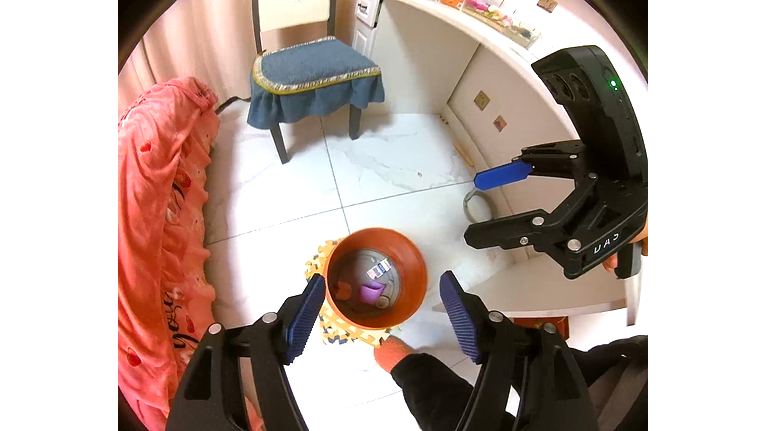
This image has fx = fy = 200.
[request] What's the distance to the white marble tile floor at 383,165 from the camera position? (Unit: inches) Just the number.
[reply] 35.3
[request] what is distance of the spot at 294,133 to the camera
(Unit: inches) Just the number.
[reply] 34.5
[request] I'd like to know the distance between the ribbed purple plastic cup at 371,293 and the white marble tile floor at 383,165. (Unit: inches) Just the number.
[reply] 22.3
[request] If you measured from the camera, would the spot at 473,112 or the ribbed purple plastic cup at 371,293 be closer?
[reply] ribbed purple plastic cup at 371,293
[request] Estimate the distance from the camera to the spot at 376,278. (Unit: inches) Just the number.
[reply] 24.7
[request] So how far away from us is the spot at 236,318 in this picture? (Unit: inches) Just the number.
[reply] 22.4
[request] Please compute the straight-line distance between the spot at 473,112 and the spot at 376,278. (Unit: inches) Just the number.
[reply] 38.2
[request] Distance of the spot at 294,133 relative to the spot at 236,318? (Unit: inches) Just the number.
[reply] 34.6
